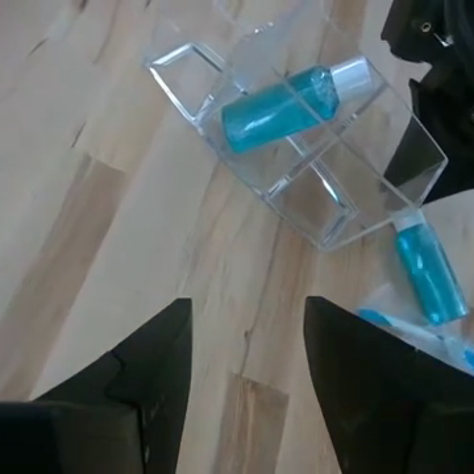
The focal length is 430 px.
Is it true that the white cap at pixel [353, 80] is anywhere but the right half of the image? no
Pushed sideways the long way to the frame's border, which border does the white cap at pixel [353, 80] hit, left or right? left
